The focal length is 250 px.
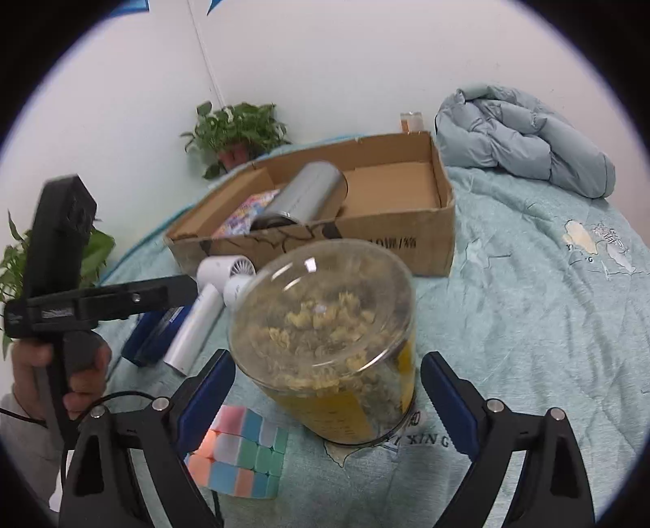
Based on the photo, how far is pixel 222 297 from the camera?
11.22 inches

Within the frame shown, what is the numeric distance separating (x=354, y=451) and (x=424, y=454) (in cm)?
4.9

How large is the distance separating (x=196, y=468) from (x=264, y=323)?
0.106 m

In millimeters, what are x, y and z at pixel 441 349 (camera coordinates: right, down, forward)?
(91, 54, 179)

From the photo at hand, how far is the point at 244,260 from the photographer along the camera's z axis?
0.295 metres

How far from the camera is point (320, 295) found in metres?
0.116

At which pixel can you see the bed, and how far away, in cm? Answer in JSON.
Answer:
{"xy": [528, 325], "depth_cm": 16.6}

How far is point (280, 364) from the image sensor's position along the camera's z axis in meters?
0.089

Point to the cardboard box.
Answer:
(386, 244)

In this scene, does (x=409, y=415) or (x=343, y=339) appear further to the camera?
(x=409, y=415)

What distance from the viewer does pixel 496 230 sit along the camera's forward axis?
10.48 inches

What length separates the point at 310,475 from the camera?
134 mm

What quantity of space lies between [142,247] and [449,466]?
0.734m

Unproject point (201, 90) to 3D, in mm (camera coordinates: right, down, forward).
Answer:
(-623, -948, 854)

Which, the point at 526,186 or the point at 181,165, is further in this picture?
the point at 181,165

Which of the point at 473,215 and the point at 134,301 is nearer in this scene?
the point at 134,301

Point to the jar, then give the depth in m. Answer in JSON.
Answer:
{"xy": [325, 345], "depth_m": 0.092}

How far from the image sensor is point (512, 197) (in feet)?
0.990

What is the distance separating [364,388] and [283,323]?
45 millimetres

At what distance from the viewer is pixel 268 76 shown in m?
0.832
